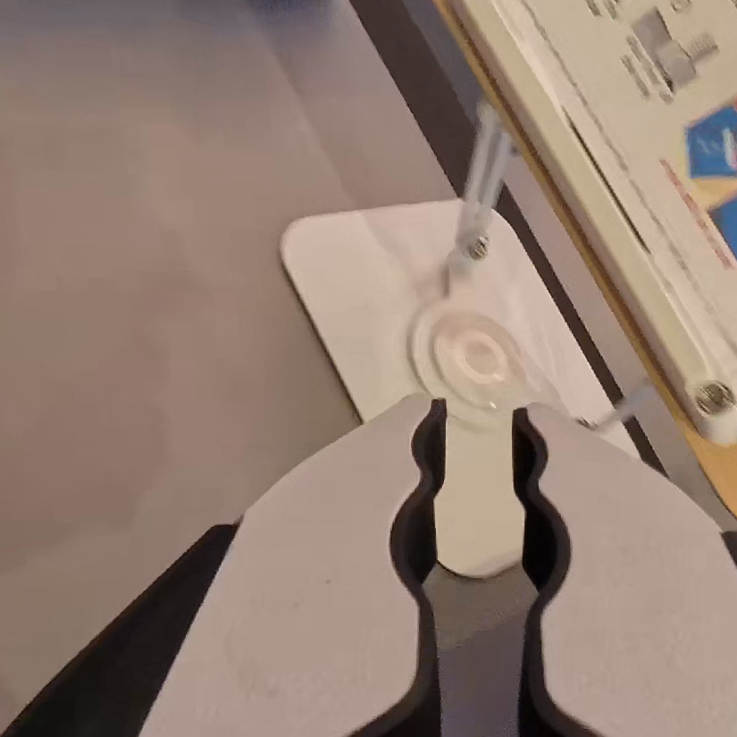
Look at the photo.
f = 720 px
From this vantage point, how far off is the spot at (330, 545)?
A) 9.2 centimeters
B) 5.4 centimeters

A

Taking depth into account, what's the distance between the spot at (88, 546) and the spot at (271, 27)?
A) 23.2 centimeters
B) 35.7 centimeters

B

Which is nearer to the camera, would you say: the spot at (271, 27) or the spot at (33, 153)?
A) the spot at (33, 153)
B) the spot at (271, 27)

A

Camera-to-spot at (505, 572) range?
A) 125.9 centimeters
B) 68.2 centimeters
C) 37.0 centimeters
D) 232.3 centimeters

C

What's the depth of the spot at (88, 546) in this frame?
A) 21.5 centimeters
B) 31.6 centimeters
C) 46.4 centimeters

B

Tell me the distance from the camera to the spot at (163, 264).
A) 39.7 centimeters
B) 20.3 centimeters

A

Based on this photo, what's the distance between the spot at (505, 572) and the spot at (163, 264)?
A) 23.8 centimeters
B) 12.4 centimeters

A

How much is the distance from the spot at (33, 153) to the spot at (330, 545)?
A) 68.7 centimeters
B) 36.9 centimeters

B

